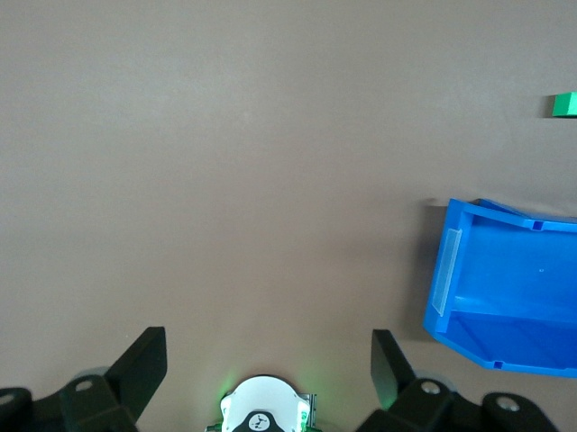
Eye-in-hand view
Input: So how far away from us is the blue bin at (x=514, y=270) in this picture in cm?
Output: 63.6 cm.
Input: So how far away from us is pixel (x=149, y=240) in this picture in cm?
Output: 65.5 cm.
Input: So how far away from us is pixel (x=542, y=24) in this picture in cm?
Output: 53.7 cm.
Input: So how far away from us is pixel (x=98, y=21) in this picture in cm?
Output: 57.1 cm.
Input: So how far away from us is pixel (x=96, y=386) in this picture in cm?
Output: 10.5 cm.
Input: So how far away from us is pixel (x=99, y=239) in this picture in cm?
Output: 65.9 cm.
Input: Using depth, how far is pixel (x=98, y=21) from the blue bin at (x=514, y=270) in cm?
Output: 84.3 cm.
